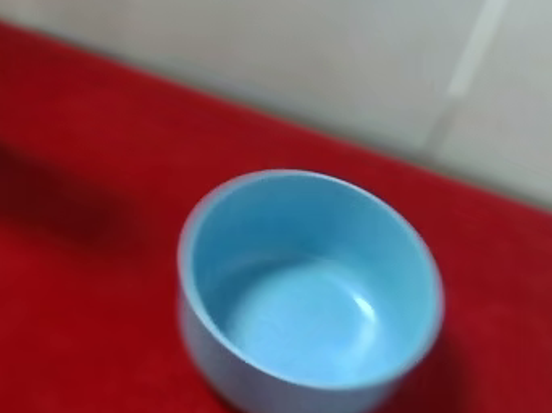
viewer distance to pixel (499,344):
19.2 in.
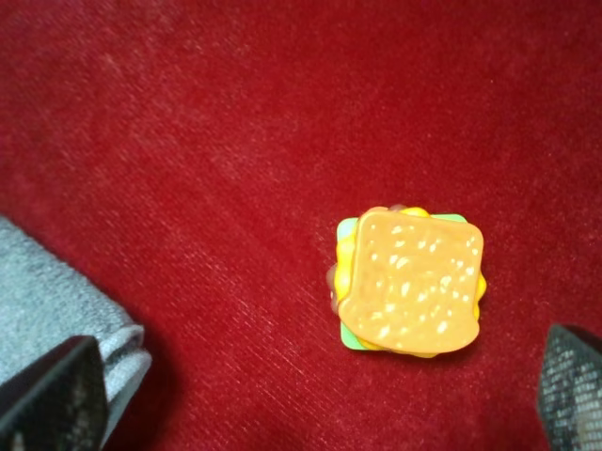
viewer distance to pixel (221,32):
9.4 in.
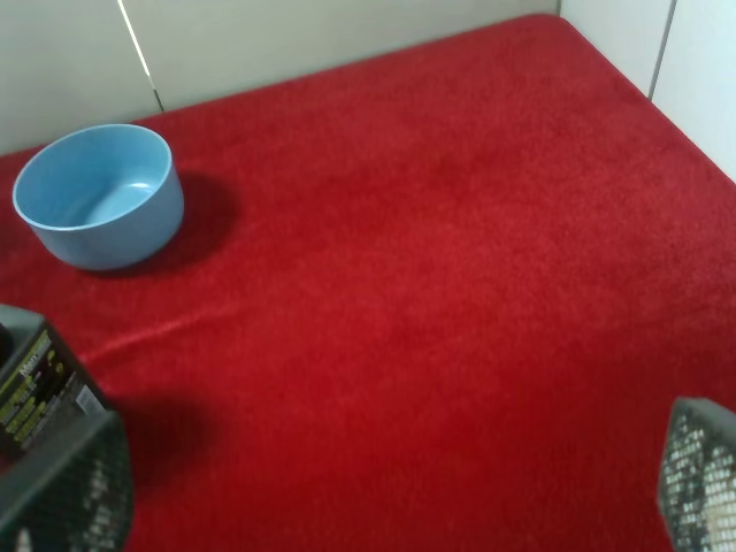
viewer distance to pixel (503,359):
16.9 in.
